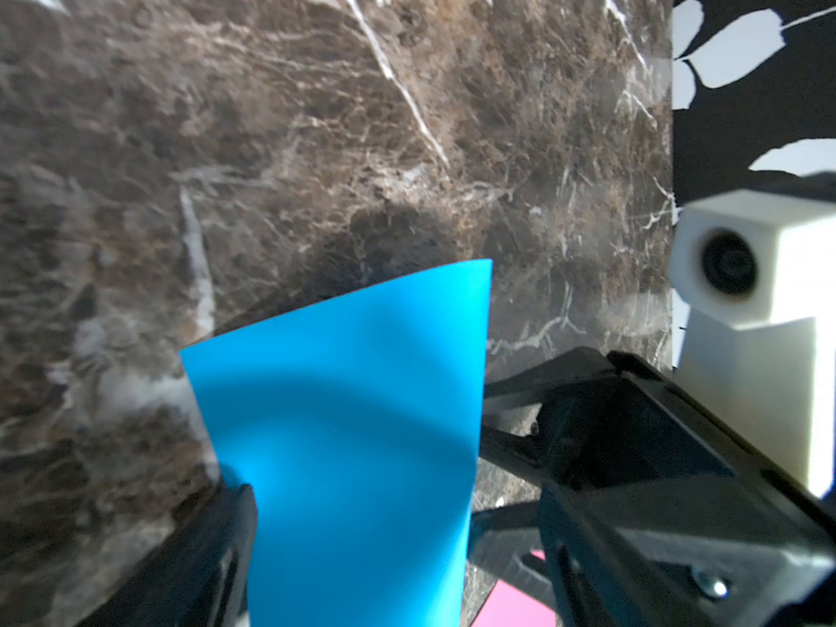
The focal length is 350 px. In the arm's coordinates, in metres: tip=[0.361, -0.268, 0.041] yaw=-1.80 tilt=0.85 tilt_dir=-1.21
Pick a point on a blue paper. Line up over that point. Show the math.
Blue paper: at (313, 418)
Going straight down, the gripper lands at: (334, 464)
Gap right in the image: about -0.012 m
Gap up in the image: about 0.020 m
Image right, in the arm's axes = (cos(yaw), sin(yaw)) = (cos(-1.80), sin(-1.80)) = (-0.227, -0.974)
Image up, in the arm's axes = (-sin(yaw), cos(yaw)) = (0.974, -0.227)
Move = gap right * image right + gap up * image up = -0.012 * (-0.227, -0.974) + 0.020 * (0.974, -0.227) = (0.022, 0.007) m
Target = tip + move = (0.361, -0.268) + (0.022, 0.007) = (0.383, -0.261) m
Distance to move = sqrt(0.022^2 + 0.007^2) = 0.023 m
Lined up to begin with (within 0.02 m)? 0.023 >= 0.02, so no
